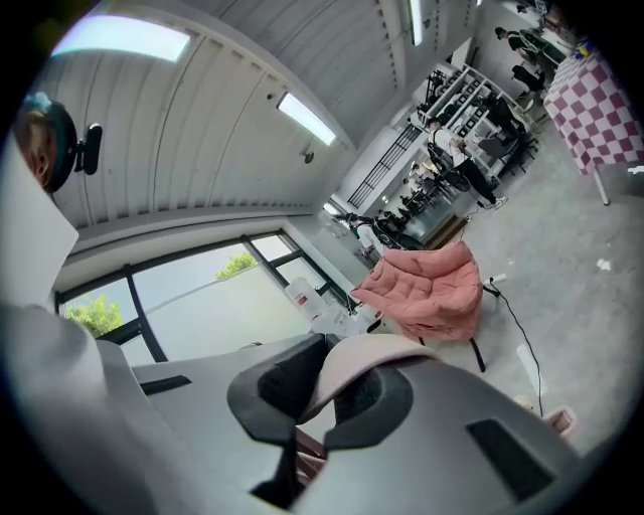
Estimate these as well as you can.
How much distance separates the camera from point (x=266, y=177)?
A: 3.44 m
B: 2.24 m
B: 2.24 m
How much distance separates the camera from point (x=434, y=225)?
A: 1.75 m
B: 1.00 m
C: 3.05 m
C: 3.05 m
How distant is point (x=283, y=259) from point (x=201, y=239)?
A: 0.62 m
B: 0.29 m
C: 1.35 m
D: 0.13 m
C: 1.35 m
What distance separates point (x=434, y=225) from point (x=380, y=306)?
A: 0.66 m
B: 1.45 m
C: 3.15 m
C: 3.15 m
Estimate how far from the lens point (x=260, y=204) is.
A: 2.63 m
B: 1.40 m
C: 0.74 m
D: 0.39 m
A: 2.63 m
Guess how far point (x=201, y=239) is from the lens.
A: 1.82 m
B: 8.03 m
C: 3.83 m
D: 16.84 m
A: 1.82 m
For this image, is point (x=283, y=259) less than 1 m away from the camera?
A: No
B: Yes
A: No
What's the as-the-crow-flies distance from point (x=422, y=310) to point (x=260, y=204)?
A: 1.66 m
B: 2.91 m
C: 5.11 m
B: 2.91 m
